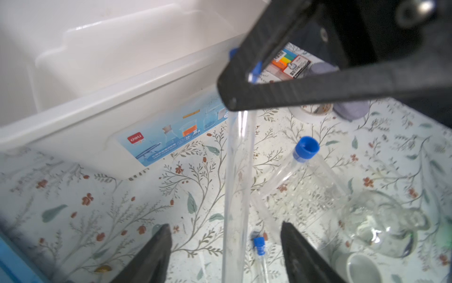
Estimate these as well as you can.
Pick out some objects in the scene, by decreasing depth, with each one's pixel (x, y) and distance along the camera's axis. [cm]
1. colorful small box: [291, 64], 40.5 cm
2. clear flask with blue cap: [303, 188], 27.6 cm
3. white plastic bin: [74, 75], 27.4 cm

